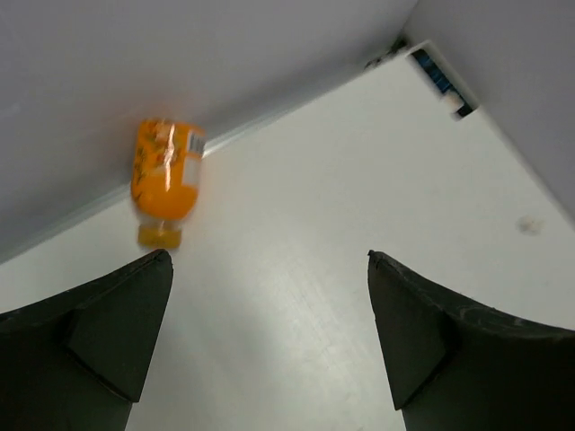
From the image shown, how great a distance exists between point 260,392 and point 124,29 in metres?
0.327

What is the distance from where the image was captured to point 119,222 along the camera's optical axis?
361 millimetres

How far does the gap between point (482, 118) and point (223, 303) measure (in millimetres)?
396

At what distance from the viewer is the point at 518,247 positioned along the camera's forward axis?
409mm

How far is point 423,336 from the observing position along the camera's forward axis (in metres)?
0.090

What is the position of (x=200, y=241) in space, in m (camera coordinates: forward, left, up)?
(0.366, 0.083, -0.024)

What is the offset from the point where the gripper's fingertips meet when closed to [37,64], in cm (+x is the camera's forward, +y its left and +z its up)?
(8.3, 15.7, 12.0)

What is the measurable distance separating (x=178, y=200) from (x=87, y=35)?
0.475ft

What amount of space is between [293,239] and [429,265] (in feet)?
0.507

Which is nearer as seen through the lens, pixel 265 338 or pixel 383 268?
pixel 383 268

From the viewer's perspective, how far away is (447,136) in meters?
0.438

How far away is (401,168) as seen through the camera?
41.8 cm

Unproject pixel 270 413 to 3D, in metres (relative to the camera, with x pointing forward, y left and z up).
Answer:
(0.332, 0.009, -0.185)

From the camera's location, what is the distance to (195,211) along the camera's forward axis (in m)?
0.374

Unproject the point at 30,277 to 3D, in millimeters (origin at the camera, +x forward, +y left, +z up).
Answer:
(337, 242, -57)

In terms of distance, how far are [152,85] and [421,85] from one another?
0.333 metres

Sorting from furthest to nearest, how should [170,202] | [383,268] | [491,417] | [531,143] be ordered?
[531,143] > [170,202] > [383,268] > [491,417]

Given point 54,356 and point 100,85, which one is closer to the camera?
point 54,356

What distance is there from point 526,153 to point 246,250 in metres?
0.364

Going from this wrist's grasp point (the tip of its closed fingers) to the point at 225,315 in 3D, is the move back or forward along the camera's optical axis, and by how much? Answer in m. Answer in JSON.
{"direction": "forward", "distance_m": 0.201}

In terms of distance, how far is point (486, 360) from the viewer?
6.3 cm

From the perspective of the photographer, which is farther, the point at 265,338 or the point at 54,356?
the point at 265,338

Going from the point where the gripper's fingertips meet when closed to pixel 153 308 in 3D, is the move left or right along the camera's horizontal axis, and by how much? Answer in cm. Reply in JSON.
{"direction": "left", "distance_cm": 4.1}

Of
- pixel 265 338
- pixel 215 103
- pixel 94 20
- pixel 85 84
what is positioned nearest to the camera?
pixel 94 20

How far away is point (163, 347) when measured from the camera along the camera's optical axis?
0.336m

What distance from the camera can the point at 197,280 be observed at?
355 millimetres

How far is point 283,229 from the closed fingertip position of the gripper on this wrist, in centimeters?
23.2
